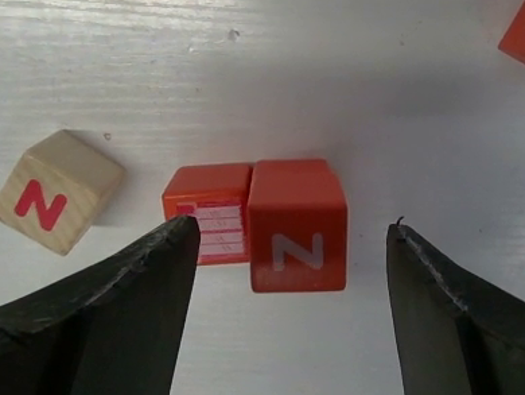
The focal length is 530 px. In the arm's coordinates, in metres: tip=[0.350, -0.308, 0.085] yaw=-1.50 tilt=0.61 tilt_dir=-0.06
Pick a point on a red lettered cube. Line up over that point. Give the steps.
Red lettered cube: pixel (299, 209)
Where the gripper would land: (287, 223)
Gap right in the picture ~ 0.004 m
Gap up in the picture ~ 0.005 m
Picture right, in the arm's axes = (cos(yaw), sin(yaw)) = (cos(-1.50), sin(-1.50)) = (0.071, -0.997)
Picture up, in the arm's axes = (-sin(yaw), cos(yaw)) = (0.997, 0.071)
Move = gap right * picture right + gap up * picture up = 0.004 * (0.071, -0.997) + 0.005 * (0.997, 0.071) = (0.005, -0.004) m
Goal = tip + move = (0.350, -0.308) + (0.005, -0.004) = (0.355, -0.312) m
Length of the move = sqrt(0.005**2 + (-0.004)**2) = 0.006 m
Already lined up (within 0.02 m)? 0.006 < 0.02, so yes
